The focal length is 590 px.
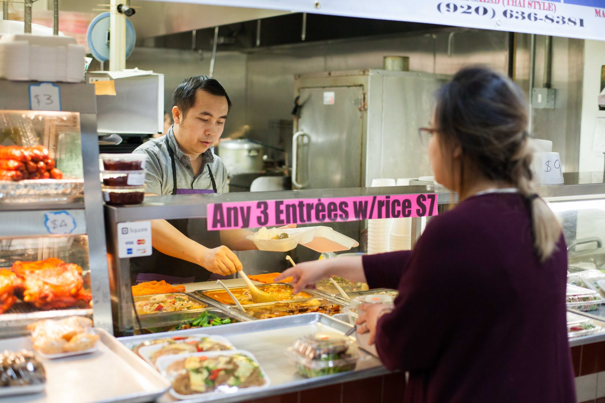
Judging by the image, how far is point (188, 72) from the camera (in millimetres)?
7844

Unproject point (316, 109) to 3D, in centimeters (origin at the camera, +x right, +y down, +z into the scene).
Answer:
(14, -93, 598)

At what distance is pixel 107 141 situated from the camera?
409cm

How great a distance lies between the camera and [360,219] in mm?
2270

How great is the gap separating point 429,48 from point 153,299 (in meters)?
4.34

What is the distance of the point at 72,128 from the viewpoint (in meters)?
2.01

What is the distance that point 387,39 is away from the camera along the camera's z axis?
6270 mm

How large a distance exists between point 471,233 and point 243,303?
1515 mm

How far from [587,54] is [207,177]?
10.0 feet

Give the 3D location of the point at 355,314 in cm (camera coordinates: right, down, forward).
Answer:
(20, 43, 225)

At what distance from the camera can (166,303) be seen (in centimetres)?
256

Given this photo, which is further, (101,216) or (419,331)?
(101,216)

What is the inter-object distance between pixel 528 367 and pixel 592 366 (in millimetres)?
1007

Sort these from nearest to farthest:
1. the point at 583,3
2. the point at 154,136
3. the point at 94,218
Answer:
the point at 94,218, the point at 583,3, the point at 154,136

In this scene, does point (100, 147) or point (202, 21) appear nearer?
point (100, 147)

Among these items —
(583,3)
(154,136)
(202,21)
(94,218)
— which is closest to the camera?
(94,218)

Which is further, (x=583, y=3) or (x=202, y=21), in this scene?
(x=202, y=21)

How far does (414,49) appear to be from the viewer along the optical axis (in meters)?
6.07

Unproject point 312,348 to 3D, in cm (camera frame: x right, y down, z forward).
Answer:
(3, 44, 178)

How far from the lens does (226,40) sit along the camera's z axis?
312 inches

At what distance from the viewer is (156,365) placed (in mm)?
1748

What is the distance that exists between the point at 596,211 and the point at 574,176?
240mm

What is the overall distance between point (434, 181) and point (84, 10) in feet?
13.6
